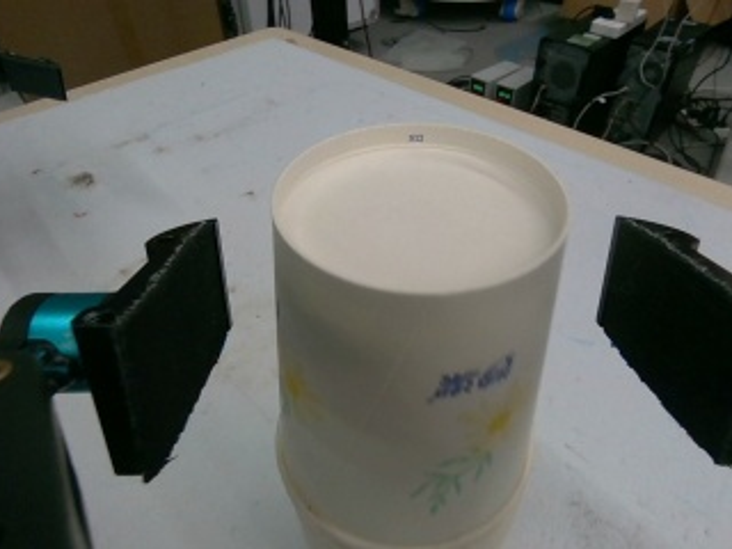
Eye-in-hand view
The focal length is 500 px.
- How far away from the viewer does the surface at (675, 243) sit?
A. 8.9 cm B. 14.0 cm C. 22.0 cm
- A. 8.9 cm
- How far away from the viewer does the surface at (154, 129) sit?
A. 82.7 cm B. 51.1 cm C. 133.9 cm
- B. 51.1 cm
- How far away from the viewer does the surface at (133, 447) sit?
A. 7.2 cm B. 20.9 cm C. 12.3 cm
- A. 7.2 cm
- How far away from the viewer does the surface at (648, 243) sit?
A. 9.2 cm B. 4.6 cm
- A. 9.2 cm
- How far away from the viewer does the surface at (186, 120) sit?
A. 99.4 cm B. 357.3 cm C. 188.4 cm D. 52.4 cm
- D. 52.4 cm
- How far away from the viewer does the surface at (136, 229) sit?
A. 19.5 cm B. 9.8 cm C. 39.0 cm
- C. 39.0 cm
